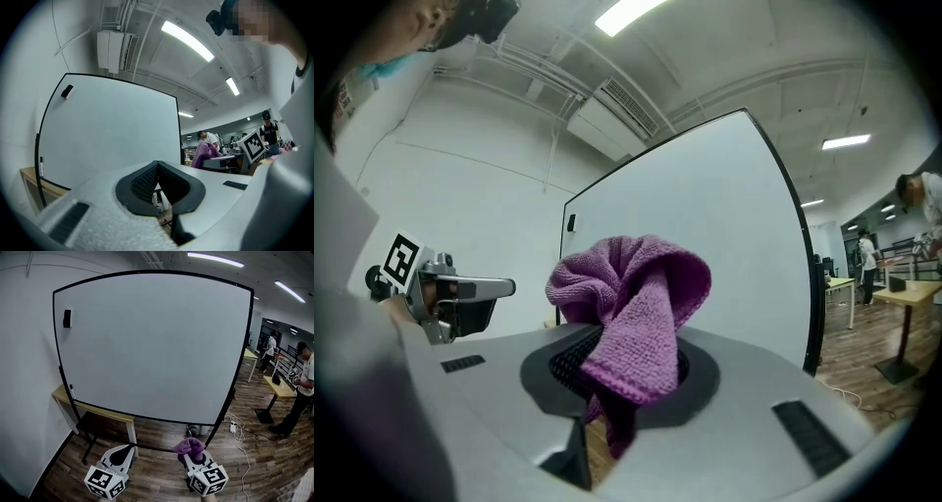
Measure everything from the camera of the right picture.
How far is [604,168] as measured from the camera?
2.094m

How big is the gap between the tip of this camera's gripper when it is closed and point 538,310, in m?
1.427

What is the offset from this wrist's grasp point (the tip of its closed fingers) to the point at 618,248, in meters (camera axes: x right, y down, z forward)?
(0.003, -0.051, -0.005)

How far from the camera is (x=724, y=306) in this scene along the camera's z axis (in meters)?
0.360

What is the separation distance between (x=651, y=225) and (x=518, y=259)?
119.5 cm

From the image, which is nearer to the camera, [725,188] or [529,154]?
[725,188]

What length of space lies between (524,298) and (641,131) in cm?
224.3

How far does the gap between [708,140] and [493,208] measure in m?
1.555

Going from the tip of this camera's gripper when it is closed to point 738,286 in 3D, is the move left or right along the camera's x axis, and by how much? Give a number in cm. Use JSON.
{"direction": "right", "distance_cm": 32.1}

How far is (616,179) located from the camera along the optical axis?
0.722 meters

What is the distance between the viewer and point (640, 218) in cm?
59.5

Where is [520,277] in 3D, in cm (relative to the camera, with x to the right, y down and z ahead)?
(-90.0, 28.1, 112.7)

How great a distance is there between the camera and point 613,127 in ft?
4.884

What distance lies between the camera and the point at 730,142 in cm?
37.8

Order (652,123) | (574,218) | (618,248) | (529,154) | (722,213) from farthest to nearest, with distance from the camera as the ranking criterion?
1. (652,123)
2. (529,154)
3. (574,218)
4. (722,213)
5. (618,248)

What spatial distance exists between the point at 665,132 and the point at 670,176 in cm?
229.8

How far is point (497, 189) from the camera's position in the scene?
1.051 m

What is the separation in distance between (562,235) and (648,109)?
1887 mm

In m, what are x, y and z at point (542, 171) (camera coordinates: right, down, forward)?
(-0.886, -0.810, 1.392)

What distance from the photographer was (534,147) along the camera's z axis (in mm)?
1336

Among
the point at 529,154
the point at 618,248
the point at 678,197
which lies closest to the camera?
the point at 618,248

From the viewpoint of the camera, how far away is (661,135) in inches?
85.31

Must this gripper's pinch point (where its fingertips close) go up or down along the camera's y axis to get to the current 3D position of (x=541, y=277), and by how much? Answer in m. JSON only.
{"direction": "down", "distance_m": 0.246}

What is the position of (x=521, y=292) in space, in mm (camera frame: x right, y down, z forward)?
(-888, 407, 1109)

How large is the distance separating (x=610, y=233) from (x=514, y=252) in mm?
989

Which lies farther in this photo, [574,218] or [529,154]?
[529,154]

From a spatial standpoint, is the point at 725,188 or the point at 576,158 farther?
the point at 576,158
